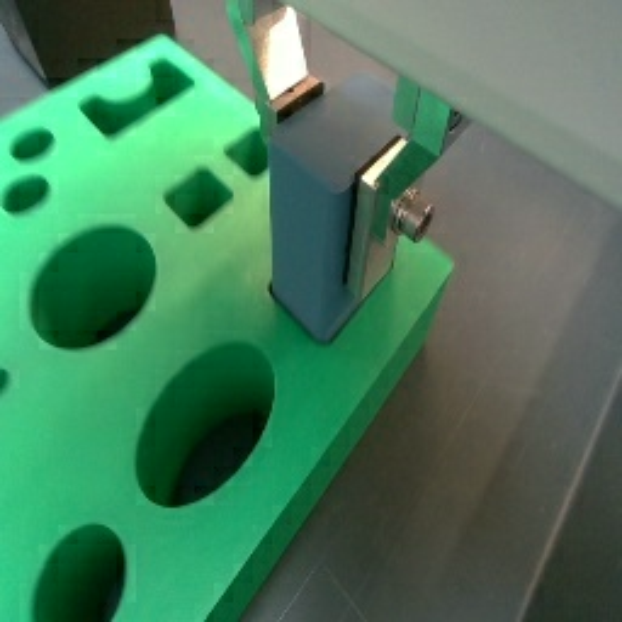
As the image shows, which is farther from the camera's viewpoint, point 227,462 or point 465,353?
point 465,353

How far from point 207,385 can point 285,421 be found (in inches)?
1.69

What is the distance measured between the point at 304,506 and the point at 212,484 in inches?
1.94

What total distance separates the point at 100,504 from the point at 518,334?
0.713 feet

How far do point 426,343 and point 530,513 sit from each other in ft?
0.257

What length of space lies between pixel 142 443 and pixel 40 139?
0.534ft

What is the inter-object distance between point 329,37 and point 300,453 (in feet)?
1.101

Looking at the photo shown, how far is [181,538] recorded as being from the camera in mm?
120

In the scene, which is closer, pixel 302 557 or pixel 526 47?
pixel 526 47

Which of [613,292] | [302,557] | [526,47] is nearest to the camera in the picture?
[526,47]

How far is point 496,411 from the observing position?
0.197m

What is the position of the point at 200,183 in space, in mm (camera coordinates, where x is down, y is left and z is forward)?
(-53, 55, 204)

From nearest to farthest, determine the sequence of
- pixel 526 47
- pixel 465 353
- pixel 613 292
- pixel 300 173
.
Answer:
pixel 526 47 → pixel 300 173 → pixel 465 353 → pixel 613 292

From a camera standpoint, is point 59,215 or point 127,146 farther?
point 127,146

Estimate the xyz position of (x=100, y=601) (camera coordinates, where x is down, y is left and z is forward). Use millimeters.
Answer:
(85, 80, 149)

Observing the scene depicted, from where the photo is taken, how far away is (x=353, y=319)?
16.0cm

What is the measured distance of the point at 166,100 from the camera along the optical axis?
26.4 centimetres

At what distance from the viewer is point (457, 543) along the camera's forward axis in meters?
0.168

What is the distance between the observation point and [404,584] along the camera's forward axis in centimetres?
16.0

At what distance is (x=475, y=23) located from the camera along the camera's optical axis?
6.4 cm

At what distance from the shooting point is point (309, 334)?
155mm

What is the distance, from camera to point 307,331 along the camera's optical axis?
15.5 centimetres

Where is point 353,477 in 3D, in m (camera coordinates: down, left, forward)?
(0.058, -0.024, 0.180)
